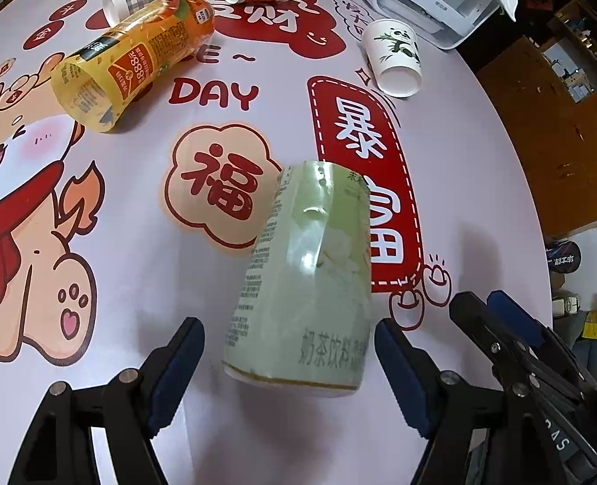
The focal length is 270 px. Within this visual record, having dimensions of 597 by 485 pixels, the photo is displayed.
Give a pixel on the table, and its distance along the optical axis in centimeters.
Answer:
[463,174], 28.5 centimeters

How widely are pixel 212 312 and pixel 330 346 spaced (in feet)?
0.247

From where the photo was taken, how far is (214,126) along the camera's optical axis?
171 millimetres

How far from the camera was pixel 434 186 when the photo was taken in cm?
24.8

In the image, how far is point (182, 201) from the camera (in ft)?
0.491

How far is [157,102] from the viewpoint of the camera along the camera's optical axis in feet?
0.524

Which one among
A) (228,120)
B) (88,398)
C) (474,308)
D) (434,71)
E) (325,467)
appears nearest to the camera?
(88,398)

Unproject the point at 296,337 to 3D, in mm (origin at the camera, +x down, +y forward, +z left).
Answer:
(33, 91, 1)

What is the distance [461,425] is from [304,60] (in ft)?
0.978

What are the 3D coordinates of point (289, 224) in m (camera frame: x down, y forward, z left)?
(-0.007, 0.113, 0.004)

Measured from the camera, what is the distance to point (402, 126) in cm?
25.6

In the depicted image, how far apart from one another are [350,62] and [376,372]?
0.317 meters

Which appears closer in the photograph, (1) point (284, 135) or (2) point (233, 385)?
(2) point (233, 385)

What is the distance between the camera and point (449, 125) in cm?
31.0

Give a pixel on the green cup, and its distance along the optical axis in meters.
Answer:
[305,279], 0.100 meters

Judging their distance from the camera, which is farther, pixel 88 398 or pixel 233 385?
pixel 233 385

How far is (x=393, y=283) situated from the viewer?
0.192 metres

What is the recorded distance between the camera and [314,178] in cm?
12.2

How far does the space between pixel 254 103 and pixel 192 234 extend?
0.117 m
